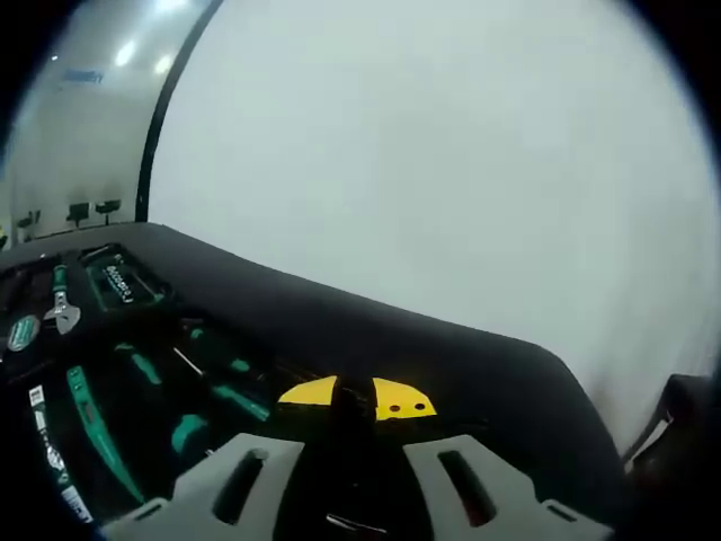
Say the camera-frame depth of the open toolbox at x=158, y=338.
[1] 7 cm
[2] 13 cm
2
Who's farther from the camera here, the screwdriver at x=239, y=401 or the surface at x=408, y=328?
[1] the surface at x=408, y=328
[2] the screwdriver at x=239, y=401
1
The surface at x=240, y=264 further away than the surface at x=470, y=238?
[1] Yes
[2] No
1
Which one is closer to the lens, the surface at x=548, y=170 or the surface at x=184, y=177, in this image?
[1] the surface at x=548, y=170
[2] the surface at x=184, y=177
1
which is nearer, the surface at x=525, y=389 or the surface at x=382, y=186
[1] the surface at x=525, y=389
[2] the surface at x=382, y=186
1
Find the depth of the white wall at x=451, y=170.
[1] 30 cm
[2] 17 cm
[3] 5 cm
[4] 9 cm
1
